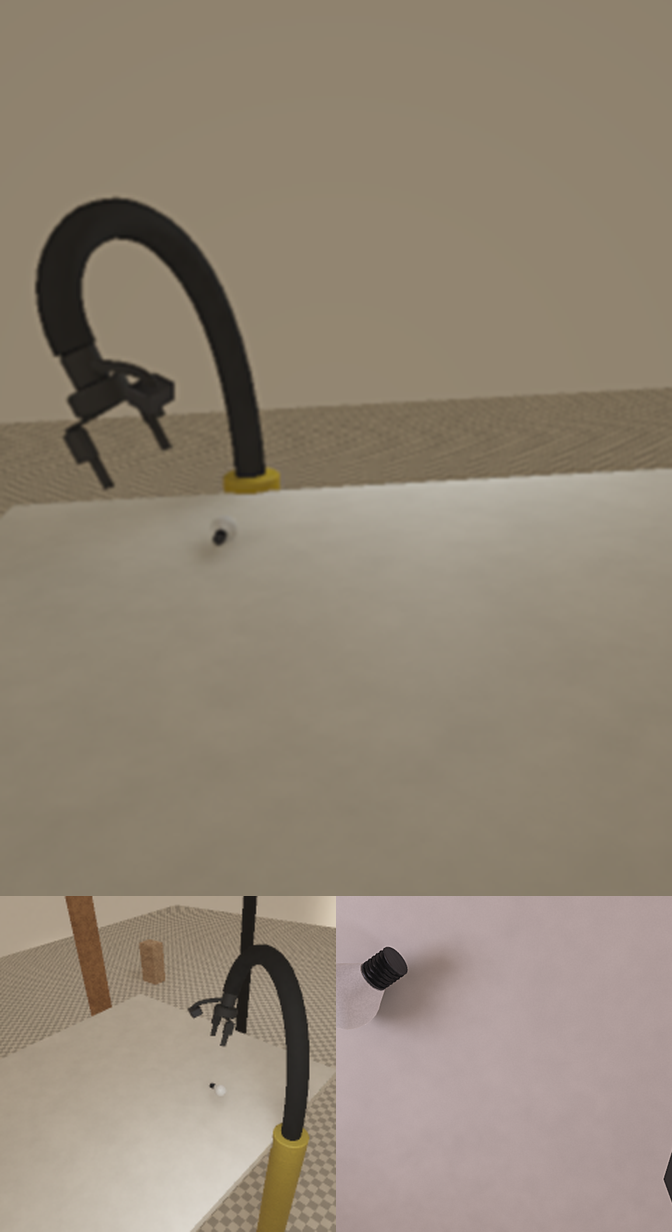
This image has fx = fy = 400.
**The surface at 413,958 is how far from the camera? A rough figure will do.**
0.23 meters.

**What's the straight distance from the surface at 413,958 over to the surface at 587,915? A rough figure will do.**
0.10 meters.

**What distance is the bulb at 354,989 from the camera at? A rough figure will do.**
0.21 meters.

**Is the surface at 343,1049 further away from the camera than the surface at 501,948? Write 1 for yes and 0 for no.**
1

**From where this photo was taken, how far away is the surface at 596,897? A rough figure will do.**
0.19 meters.

**the surface at 626,1175 vs the surface at 587,915, which is further away**
The surface at 626,1175.

**Any idea how far the surface at 501,948 is from the bulb at 354,989? A rough figure will do.**
0.08 meters.

